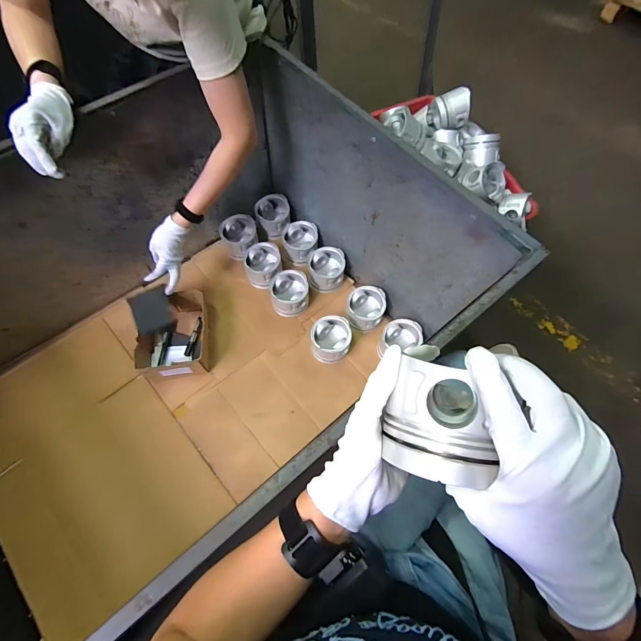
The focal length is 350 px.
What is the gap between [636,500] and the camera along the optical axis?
943 millimetres

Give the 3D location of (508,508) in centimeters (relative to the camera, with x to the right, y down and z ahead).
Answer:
(12.3, 12.3, 22.3)

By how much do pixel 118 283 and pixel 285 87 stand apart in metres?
0.62

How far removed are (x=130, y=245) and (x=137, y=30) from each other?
0.45 meters

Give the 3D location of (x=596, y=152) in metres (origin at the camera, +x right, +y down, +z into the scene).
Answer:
(1.398, -0.843, 1.813)

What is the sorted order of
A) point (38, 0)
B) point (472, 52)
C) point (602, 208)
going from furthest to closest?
point (472, 52)
point (602, 208)
point (38, 0)

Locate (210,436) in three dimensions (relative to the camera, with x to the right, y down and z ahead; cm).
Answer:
(-26.8, 28.7, 84.6)

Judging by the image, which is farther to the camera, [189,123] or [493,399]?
[189,123]

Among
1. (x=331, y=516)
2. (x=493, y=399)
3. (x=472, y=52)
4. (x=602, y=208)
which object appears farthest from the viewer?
(x=472, y=52)

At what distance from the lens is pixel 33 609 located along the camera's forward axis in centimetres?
68.8

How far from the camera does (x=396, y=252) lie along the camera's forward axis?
2.639 ft

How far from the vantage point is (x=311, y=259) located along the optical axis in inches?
38.57

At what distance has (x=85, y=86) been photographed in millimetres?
756

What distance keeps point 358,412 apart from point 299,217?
87.3cm

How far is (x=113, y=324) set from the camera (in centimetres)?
97.0

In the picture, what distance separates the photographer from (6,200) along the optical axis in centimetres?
65.8

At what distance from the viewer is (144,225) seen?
0.89 metres

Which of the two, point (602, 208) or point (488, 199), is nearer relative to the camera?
point (488, 199)

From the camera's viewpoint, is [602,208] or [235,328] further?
[602,208]

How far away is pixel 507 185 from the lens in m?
1.08

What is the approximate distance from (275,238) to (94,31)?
0.58m

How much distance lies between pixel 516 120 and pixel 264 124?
178.3cm

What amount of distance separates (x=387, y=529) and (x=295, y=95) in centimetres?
80.7
